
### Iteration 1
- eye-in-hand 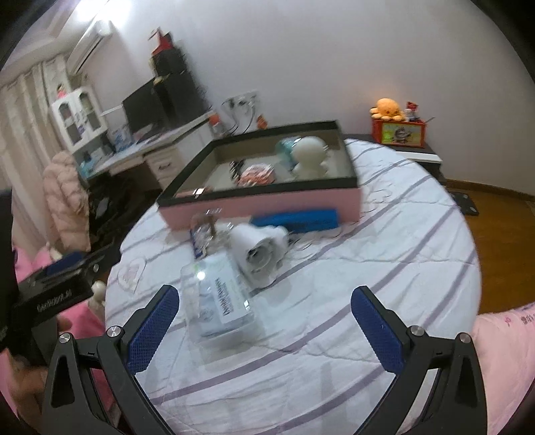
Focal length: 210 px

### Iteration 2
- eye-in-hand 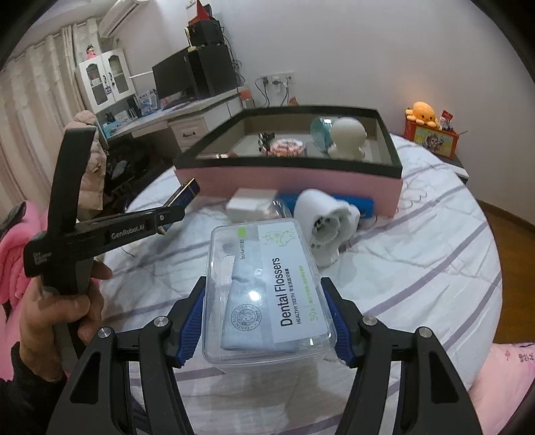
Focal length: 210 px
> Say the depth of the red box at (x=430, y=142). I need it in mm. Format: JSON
{"estimate_mm": 785}
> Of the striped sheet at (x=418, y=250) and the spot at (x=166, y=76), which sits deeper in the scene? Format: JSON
{"estimate": "spot at (x=166, y=76)"}
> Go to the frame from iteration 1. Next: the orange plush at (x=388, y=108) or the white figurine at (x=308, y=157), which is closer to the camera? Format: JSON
{"estimate": "white figurine"}
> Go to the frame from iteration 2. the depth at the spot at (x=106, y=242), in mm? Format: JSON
{"estimate_mm": 111}
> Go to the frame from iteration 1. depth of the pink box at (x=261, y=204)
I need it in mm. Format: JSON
{"estimate_mm": 242}
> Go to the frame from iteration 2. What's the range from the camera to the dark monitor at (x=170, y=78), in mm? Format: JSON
{"estimate_mm": 1226}
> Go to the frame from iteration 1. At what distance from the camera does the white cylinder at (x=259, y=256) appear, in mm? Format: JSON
{"estimate_mm": 206}
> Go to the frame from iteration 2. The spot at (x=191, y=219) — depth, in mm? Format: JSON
{"estimate_mm": 246}
